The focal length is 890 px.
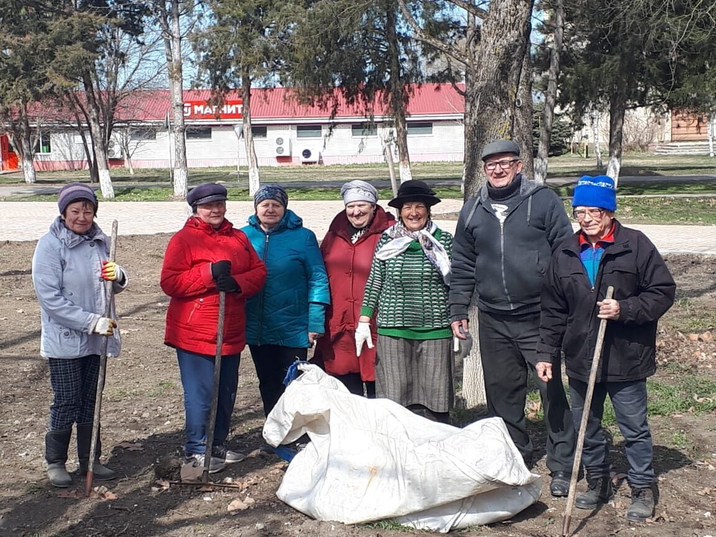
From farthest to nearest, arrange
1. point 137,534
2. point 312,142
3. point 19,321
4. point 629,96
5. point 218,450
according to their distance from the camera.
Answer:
1. point 312,142
2. point 629,96
3. point 19,321
4. point 218,450
5. point 137,534

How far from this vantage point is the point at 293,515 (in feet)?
14.0

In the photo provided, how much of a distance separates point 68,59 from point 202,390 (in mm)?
23652

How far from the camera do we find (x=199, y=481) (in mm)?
4703

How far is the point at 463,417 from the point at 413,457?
184 cm

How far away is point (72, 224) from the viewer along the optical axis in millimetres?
4551

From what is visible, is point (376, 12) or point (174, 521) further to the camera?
point (376, 12)

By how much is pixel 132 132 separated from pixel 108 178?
2339cm

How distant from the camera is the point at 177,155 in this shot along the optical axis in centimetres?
2748

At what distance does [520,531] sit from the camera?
4105 millimetres

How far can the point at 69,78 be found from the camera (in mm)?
26906

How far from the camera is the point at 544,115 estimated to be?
81.2 feet

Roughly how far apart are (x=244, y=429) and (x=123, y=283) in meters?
1.55

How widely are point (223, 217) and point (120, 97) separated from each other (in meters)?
28.6

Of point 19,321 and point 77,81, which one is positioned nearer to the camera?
point 19,321

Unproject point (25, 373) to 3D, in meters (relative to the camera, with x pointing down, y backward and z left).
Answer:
(0.84, -7.14, 2.66)

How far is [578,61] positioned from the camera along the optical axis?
24766 millimetres

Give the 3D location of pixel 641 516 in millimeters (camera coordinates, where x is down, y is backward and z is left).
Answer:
(1160, -4184, -1326)

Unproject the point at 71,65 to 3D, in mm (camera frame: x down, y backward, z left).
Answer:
(-5953, -26203, 8415)

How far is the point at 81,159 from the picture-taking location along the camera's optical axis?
177 feet

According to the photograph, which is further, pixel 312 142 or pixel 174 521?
pixel 312 142

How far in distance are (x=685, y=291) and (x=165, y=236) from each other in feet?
30.0

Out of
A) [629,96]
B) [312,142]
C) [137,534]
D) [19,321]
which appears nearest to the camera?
[137,534]
